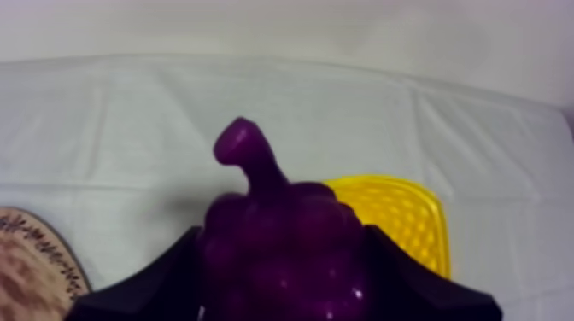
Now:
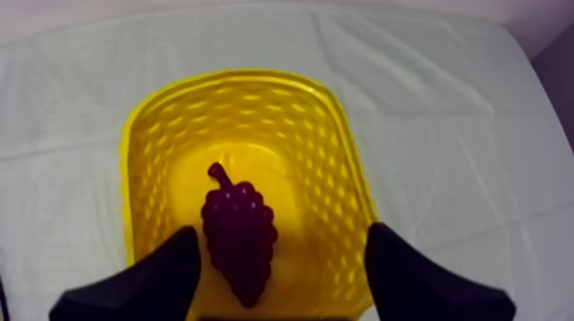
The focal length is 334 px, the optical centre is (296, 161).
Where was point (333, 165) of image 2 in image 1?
[425, 255]
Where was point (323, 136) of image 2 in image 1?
[421, 230]
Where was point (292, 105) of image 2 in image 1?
[402, 200]
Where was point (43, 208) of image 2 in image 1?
[150, 246]
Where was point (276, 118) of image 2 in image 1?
[383, 203]
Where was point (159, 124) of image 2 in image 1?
hidden
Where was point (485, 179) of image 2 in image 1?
[519, 260]
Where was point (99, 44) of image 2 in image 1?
[209, 82]
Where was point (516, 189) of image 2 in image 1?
[540, 269]
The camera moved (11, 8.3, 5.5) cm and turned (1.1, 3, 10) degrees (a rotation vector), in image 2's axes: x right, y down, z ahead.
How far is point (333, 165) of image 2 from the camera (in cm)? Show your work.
In image 1: (425, 255)
Lens distortion: too large to triangulate
Depth ≈ 29.1 cm
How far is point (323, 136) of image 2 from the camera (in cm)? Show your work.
In image 1: (421, 230)
Lens distortion: too large to triangulate
Depth ≈ 30.0 cm
